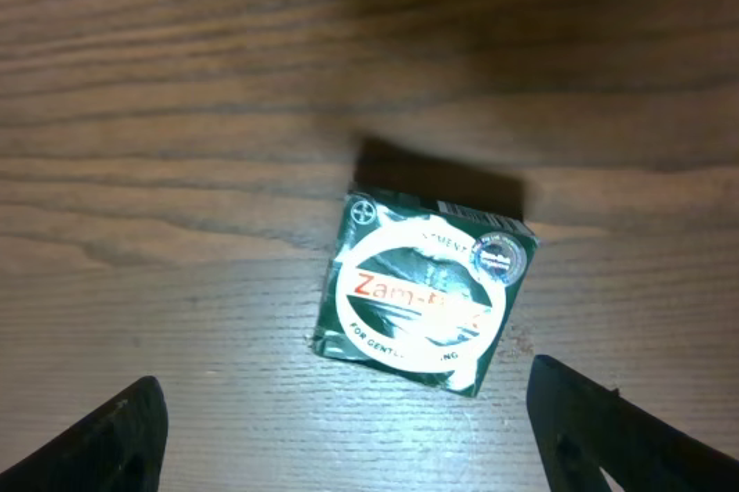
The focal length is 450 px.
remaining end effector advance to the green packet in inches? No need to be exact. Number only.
2
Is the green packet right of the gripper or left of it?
right
